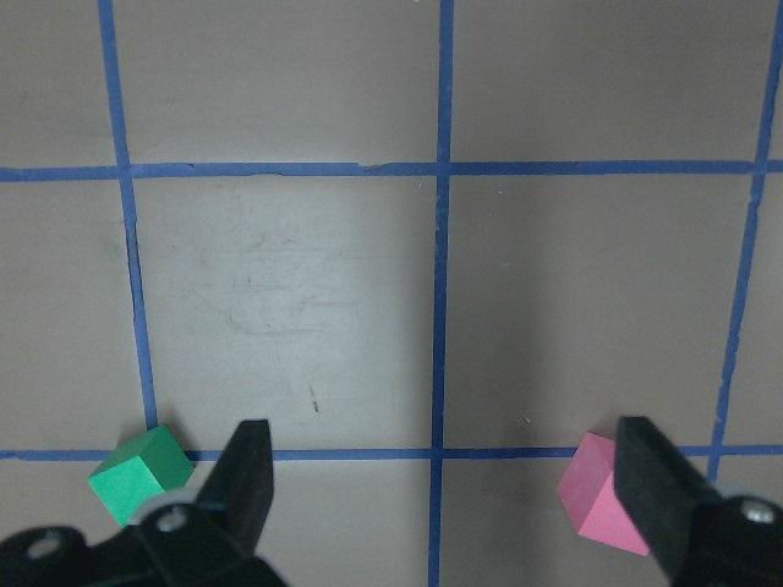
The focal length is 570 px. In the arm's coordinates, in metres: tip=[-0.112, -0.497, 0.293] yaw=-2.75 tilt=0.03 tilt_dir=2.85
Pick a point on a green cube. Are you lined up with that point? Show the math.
Green cube: at (144, 467)
Where the gripper would land: (415, 257)
Gap right in the picture ≈ -0.207 m
Gap up in the picture ≈ -0.148 m
Picture right, in the arm's axes = (cos(yaw), sin(yaw)) = (cos(-2.75), sin(-2.75)) = (-0.924, -0.382)
Picture up, in the arm's axes = (-sin(yaw), cos(yaw)) = (0.382, -0.924)
Move = gap right × picture right + gap up × picture up = -0.207 × (-0.924, -0.382) + (-0.148) × (0.382, -0.924) = (0.135, 0.216) m
Goal = tip + move = (-0.112, -0.497) + (0.135, 0.216) = (0.023, -0.281) m
Distance to move = √(0.135² + 0.216²) = 0.255 m
Lined up (within 0.02 m)? 0.255 ≥ 0.02, so no
